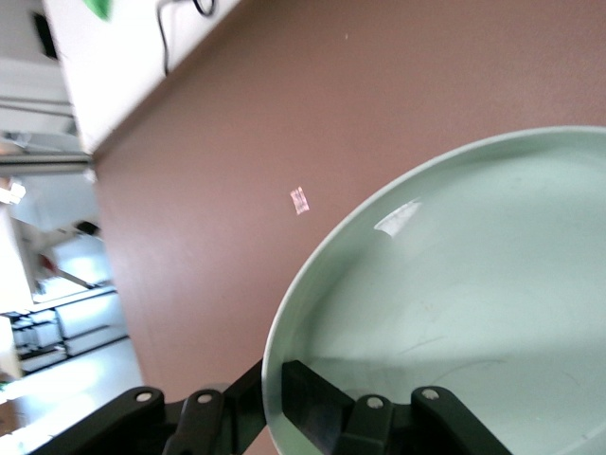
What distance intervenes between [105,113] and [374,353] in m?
0.839

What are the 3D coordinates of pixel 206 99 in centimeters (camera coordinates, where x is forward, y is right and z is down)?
(55.9, -15.1, -20.2)

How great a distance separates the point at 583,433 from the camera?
15.1 centimetres

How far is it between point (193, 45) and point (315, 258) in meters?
0.545

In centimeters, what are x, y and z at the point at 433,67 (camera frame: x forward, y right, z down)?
(34.1, 11.9, -15.3)

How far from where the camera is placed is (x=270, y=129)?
0.487m

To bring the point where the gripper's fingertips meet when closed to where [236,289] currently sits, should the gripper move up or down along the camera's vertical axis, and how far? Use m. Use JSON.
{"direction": "down", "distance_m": 0.032}

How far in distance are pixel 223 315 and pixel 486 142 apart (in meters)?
0.587

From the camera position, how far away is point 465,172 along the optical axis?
0.118 m

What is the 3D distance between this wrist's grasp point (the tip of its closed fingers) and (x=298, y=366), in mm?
30

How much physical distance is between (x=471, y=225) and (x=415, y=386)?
6.9cm

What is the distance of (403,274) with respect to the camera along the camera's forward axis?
0.135 meters

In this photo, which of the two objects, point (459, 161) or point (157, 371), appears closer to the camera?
point (459, 161)

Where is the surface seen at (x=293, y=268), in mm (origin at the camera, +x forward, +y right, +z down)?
(507, -18, 51)

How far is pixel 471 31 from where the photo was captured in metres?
0.315

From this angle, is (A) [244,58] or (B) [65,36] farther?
(B) [65,36]

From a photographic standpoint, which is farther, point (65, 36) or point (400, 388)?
point (65, 36)

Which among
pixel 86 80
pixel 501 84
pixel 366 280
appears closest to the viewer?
pixel 366 280

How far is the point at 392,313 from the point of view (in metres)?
0.140

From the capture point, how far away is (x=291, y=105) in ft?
1.498

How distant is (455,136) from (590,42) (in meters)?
0.111

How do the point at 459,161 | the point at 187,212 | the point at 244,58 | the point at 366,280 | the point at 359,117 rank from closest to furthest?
1. the point at 459,161
2. the point at 366,280
3. the point at 359,117
4. the point at 244,58
5. the point at 187,212

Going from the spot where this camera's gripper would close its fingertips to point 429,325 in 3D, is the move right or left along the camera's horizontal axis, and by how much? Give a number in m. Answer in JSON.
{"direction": "right", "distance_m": 0.058}

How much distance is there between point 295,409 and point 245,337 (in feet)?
1.685

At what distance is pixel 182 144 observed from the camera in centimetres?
62.2

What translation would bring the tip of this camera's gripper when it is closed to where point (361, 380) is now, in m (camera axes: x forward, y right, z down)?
(-0.019, 0.032, -0.003)

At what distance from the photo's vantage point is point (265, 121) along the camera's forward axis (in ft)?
1.605
